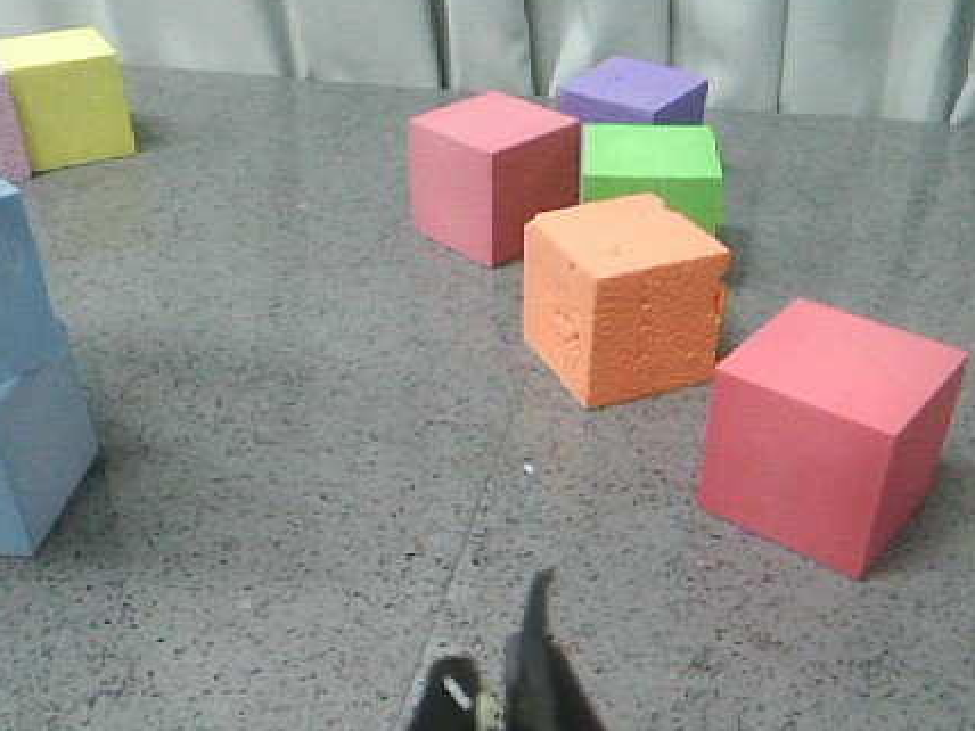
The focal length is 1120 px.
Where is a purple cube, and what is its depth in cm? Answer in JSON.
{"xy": [627, 89], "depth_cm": 58.4}
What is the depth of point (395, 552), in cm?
38.5
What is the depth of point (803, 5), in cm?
68.7
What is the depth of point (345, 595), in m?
0.368
